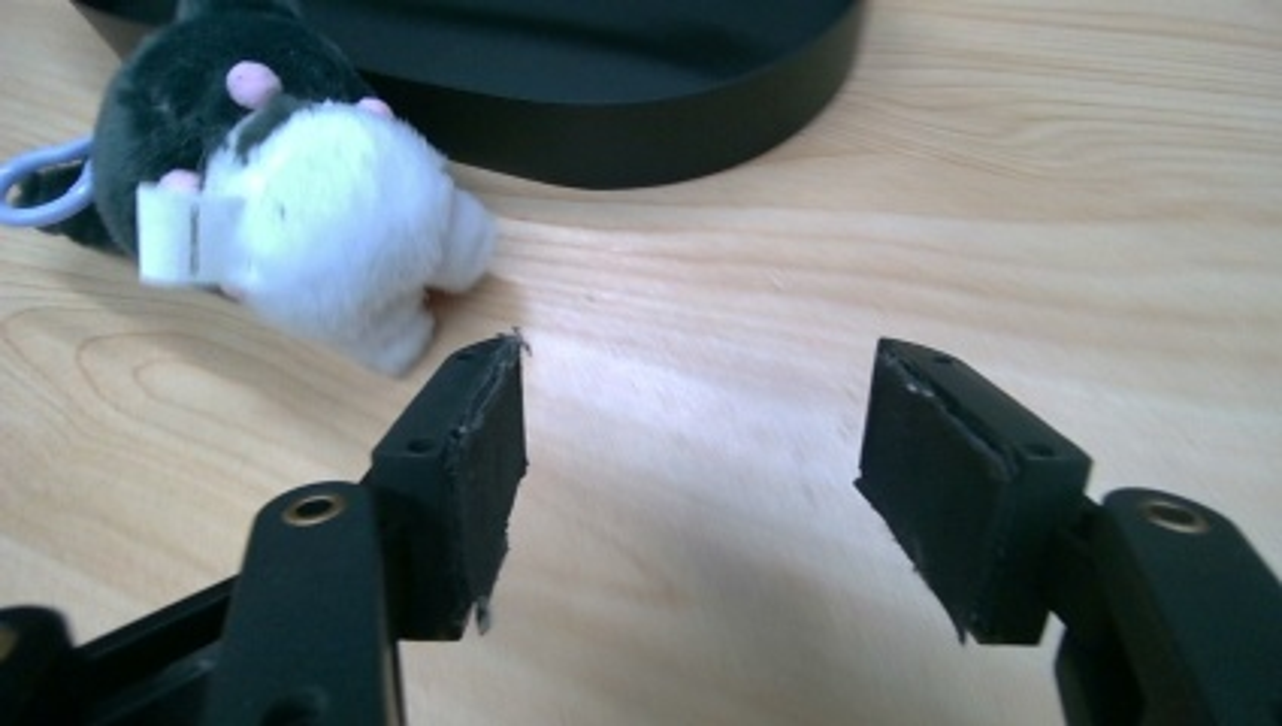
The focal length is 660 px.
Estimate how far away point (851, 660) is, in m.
0.124
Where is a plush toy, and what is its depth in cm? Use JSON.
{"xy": [279, 198], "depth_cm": 12.5}
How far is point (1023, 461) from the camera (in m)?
0.069
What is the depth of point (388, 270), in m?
0.137
